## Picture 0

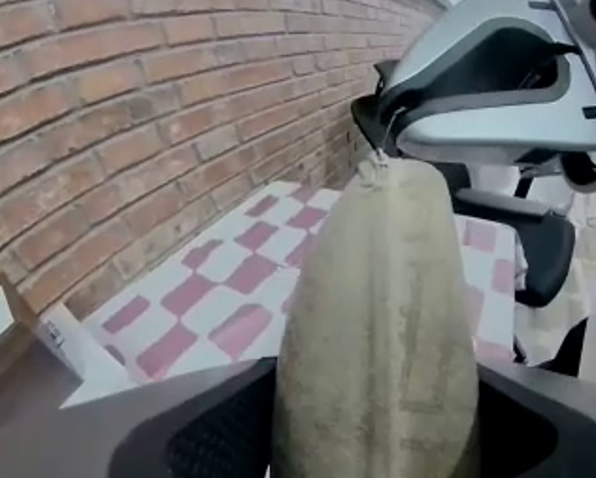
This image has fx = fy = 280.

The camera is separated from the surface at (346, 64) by 919 mm.
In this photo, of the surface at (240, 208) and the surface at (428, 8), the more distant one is the surface at (428, 8).
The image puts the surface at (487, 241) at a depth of 438 mm.
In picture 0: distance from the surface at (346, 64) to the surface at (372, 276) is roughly 1053 mm
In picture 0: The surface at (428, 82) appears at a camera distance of 100 mm.
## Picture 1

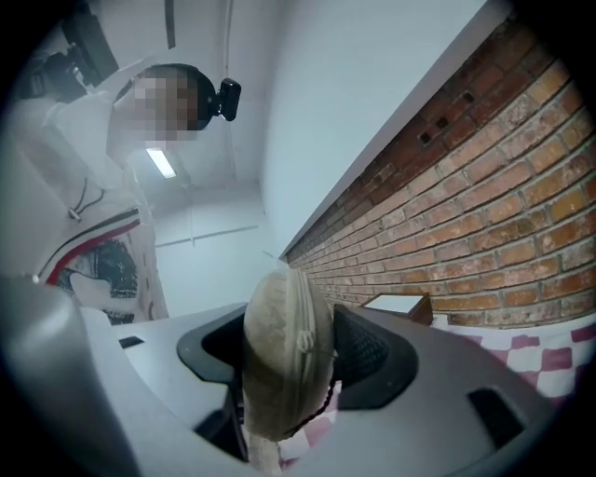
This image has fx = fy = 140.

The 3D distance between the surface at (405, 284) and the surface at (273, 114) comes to 1685 mm.
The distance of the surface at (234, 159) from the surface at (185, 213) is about 1287 mm.
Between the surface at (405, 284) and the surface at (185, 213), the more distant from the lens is the surface at (185, 213).
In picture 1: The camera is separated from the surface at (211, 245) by 2077 mm.
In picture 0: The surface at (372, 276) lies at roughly 96 mm from the camera.
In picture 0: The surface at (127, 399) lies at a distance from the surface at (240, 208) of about 610 mm.
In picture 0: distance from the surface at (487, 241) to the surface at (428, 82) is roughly 447 mm
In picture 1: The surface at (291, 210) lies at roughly 1208 mm from the camera.
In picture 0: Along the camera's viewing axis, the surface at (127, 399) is 73 mm out.
